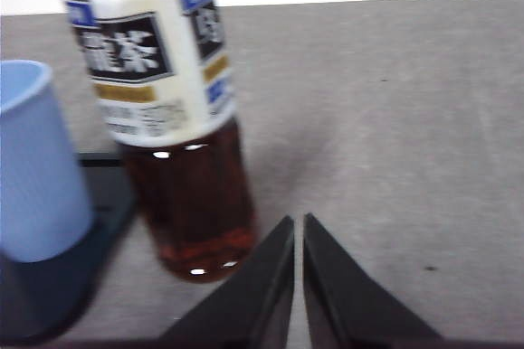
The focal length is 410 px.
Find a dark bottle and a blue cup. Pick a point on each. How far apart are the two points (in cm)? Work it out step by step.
Dark bottle: pixel (167, 86), depth ≈ 18.8 cm
Blue cup: pixel (33, 164), depth ≈ 22.4 cm
Gap across the image ≈ 9.3 cm
Depth gap = 22.4 − 18.8 = 3.6 cm
Distance = √(gap across the image² + depth gap²) = √(9.3² + 3.6²) = 10.0 cm
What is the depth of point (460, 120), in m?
0.367
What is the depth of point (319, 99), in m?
0.414
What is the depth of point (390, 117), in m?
0.377
